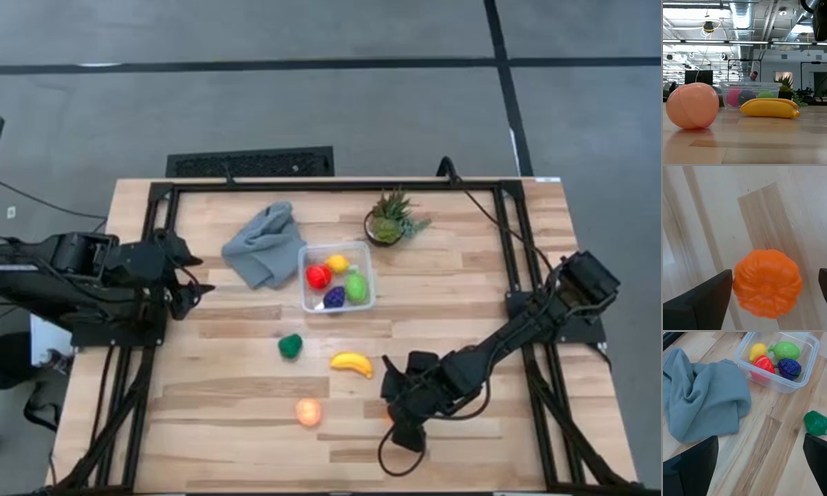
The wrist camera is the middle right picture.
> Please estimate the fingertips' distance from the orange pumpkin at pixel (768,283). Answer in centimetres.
Around 1.3 centimetres to the orange pumpkin at pixel (768,283).
